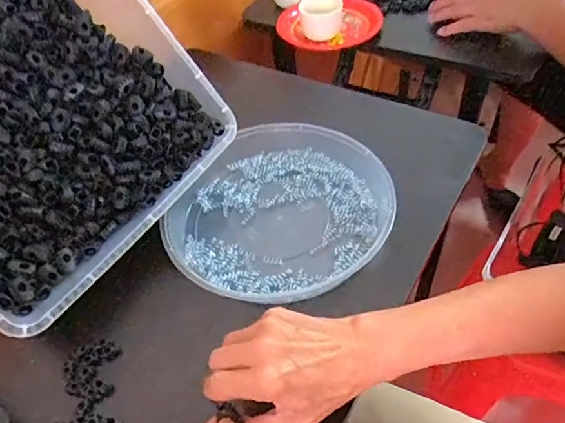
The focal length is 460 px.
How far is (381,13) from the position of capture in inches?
30.49

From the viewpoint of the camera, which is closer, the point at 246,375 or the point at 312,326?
the point at 246,375

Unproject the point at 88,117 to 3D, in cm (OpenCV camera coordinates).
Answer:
(-19.1, -9.3, 45.3)

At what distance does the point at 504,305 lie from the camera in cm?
33.5

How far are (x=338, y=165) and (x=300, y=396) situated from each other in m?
0.294

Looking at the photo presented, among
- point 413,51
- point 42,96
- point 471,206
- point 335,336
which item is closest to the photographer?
point 335,336

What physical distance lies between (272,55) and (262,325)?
0.669 meters

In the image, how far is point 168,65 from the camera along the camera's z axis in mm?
483

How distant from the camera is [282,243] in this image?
47.7 centimetres

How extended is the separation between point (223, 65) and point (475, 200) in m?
1.000

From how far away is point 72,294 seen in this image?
0.384 metres

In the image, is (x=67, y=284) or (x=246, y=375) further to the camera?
(x=67, y=284)

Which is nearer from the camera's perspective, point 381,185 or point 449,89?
point 381,185

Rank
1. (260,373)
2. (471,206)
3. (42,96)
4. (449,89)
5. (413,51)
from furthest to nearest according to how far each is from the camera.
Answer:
(471,206)
(449,89)
(413,51)
(42,96)
(260,373)

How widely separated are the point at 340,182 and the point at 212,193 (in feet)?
0.480

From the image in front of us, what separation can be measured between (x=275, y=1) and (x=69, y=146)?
533mm

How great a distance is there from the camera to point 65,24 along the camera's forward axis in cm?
47.4

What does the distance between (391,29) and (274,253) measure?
1.504ft

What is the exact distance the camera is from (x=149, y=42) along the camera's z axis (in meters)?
0.476

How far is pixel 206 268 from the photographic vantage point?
18.02 inches

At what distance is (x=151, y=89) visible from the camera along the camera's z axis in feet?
1.549

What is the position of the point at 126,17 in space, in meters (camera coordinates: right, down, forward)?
(-0.159, -0.198, 0.469)

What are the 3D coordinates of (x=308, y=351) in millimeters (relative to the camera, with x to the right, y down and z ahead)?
(18, 96, 316)
